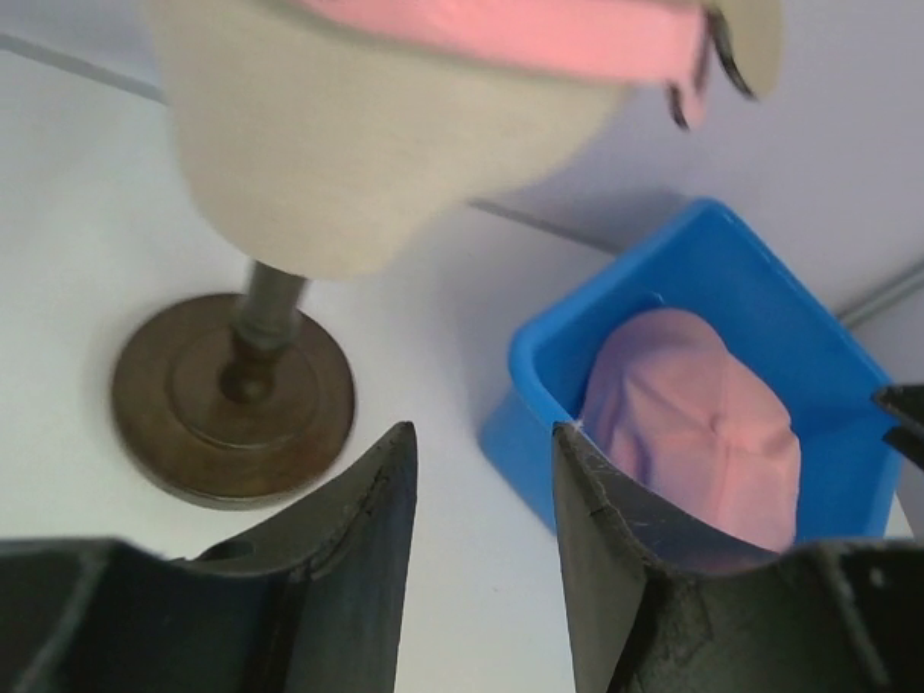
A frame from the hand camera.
Q1. how far the pink hat at pixel (681, 418) from gripper fingers
[cm] Round it.
A1. About 31 centimetres.

